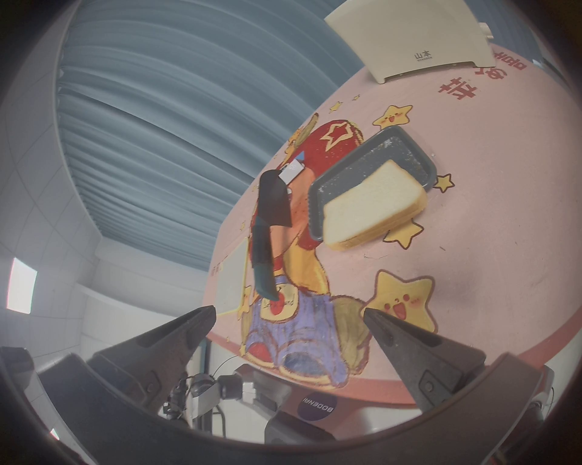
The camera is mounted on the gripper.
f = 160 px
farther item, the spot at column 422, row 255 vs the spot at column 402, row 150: The spot at column 402, row 150.
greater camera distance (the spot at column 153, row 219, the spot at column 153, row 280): The spot at column 153, row 280.
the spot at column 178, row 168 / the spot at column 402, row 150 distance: 1429 mm.
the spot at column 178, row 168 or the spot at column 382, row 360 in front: The spot at column 382, row 360.
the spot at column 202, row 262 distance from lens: 2802 mm.
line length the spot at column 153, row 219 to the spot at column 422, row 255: 2402 mm.
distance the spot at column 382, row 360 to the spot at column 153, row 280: 3737 mm.
